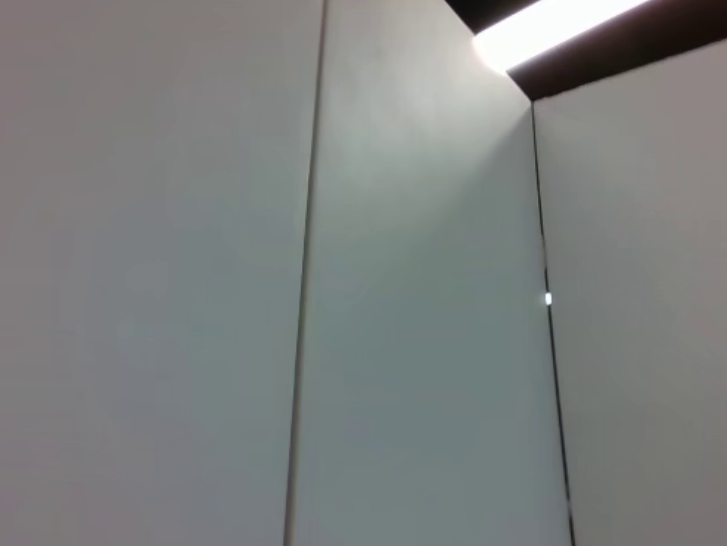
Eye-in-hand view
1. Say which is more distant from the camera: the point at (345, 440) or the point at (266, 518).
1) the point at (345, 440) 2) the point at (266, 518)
1) the point at (345, 440)
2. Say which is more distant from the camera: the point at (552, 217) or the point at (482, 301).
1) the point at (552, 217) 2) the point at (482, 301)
1) the point at (552, 217)
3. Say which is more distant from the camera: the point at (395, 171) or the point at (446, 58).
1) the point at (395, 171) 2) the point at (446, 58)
2) the point at (446, 58)
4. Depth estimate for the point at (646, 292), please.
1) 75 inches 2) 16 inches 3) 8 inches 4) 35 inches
4) 35 inches
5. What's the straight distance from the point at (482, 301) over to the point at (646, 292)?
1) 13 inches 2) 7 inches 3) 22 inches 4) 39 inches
2) 7 inches
